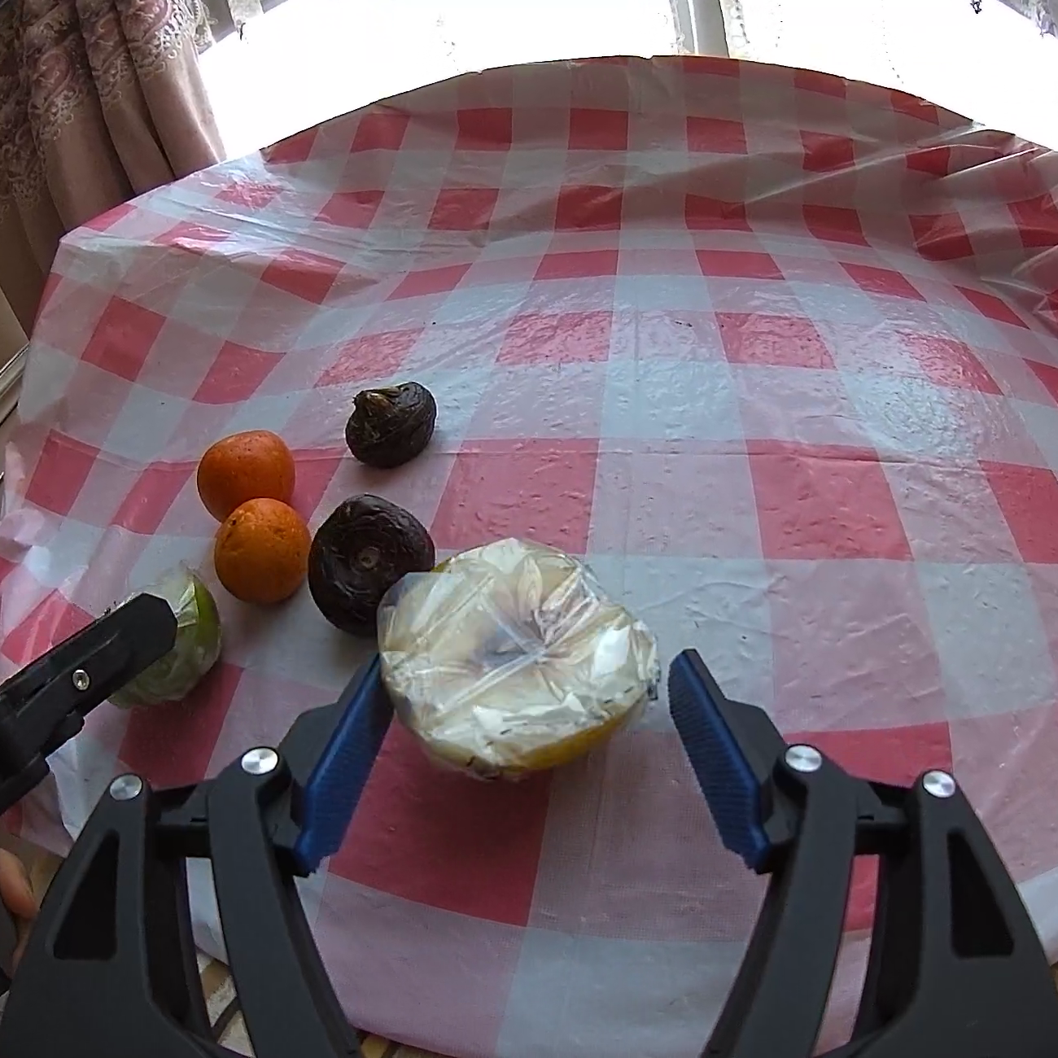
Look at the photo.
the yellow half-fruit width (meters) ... 0.06
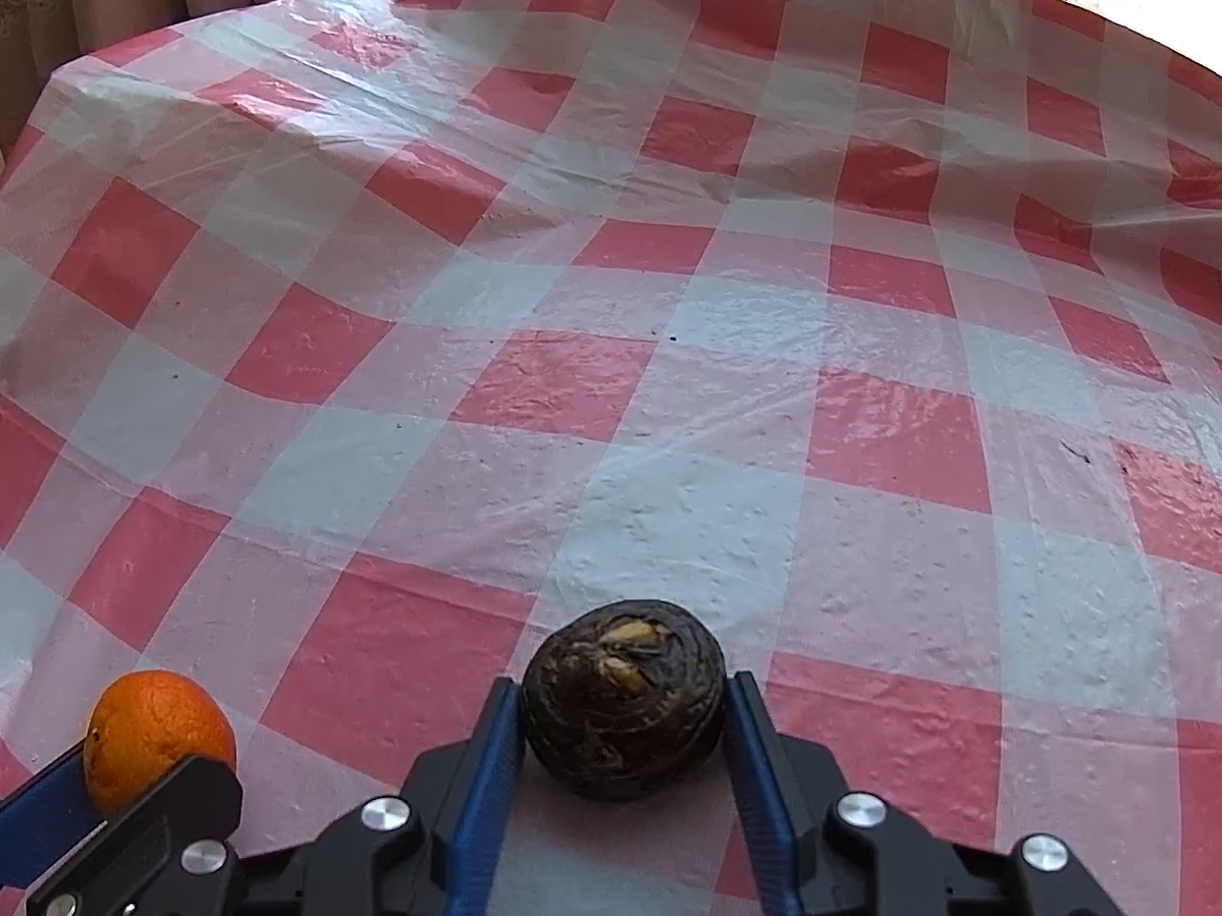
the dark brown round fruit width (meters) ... 0.04
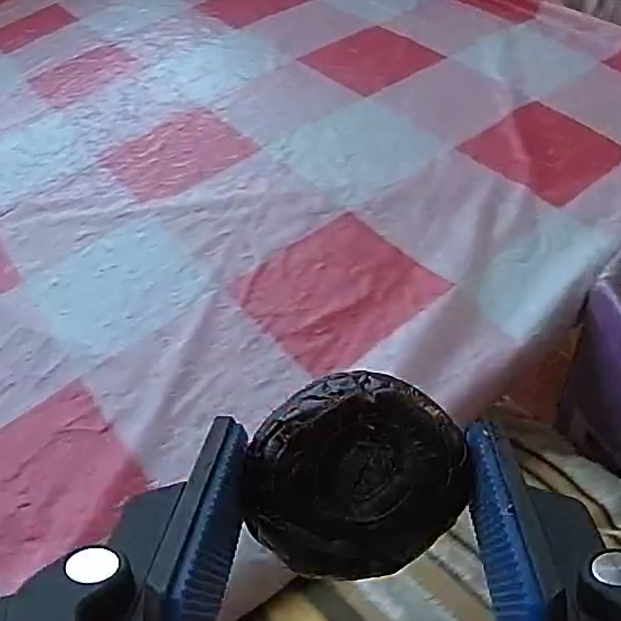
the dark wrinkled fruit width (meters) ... 0.04
